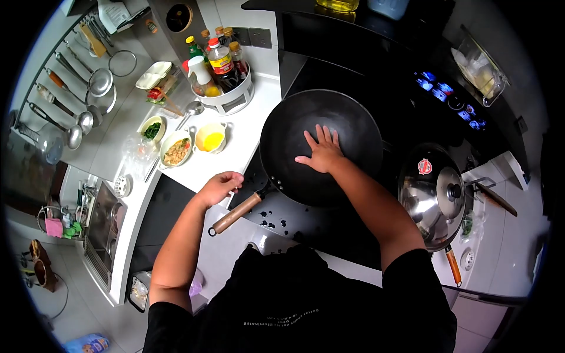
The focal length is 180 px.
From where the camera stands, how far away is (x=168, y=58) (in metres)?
0.52

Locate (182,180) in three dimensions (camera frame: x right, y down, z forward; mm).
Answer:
(-405, 22, 683)

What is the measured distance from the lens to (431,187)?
397mm

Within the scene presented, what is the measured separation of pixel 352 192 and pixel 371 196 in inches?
1.74

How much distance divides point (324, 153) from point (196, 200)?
1.094ft

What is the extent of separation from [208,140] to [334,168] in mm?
516

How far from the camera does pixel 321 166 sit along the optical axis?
45.1cm

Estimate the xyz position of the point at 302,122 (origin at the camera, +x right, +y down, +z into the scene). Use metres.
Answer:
(0.076, -0.175, 0.582)

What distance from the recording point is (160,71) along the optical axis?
1.784ft

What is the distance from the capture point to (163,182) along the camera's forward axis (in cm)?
124.0

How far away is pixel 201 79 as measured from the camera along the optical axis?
1.764ft

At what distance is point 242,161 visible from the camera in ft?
2.22

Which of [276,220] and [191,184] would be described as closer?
[276,220]

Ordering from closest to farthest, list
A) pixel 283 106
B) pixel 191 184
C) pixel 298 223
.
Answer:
pixel 283 106
pixel 298 223
pixel 191 184

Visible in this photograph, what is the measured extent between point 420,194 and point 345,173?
276 mm

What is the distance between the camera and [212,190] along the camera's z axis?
0.39 metres

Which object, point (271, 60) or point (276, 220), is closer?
point (276, 220)

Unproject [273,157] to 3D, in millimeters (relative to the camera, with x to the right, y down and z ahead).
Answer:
(-15, -50, 525)

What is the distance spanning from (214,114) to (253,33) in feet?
1.29

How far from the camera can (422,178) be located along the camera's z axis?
404mm

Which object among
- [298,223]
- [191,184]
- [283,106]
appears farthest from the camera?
[191,184]

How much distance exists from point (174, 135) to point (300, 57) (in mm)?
734
